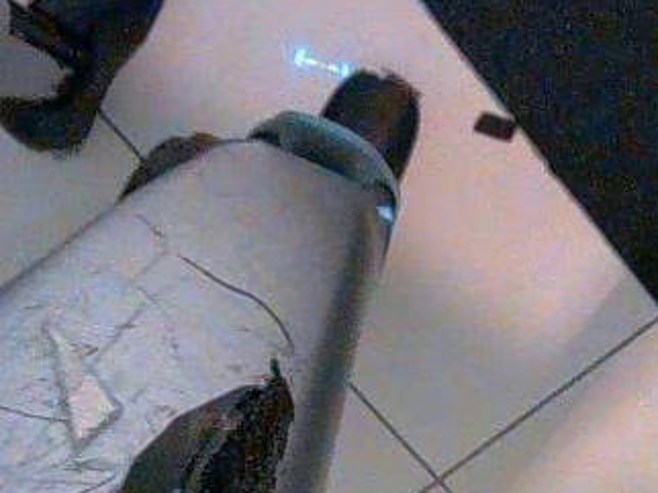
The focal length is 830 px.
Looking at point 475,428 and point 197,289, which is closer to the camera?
point 197,289

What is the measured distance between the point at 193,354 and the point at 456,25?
0.51 m

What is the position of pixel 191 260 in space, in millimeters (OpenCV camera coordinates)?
(-24, 3, 155)

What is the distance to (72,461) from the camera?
0.11 m

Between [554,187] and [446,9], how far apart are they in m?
0.15

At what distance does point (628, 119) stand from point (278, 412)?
0.54 metres

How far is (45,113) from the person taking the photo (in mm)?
586

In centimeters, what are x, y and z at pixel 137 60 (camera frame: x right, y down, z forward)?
(-13.5, -13.2, 63.3)

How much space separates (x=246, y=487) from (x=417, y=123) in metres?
0.51

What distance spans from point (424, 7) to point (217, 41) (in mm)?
149

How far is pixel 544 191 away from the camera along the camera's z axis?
0.62m

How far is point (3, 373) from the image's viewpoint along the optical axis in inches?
4.87

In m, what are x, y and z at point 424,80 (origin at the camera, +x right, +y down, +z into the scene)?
(0.070, -0.119, 0.609)

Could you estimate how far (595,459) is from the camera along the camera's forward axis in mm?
656

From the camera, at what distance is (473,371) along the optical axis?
25.72 inches

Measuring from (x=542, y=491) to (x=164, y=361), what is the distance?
60.4cm

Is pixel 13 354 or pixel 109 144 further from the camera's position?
pixel 109 144

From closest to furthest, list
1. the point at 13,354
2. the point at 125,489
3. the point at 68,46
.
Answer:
1. the point at 125,489
2. the point at 13,354
3. the point at 68,46

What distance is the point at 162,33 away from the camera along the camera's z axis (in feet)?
2.04

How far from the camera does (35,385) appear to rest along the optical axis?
0.12 m

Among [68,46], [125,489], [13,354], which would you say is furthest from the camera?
[68,46]

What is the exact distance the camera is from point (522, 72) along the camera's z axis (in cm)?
59.2

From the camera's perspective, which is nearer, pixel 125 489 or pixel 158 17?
pixel 125 489
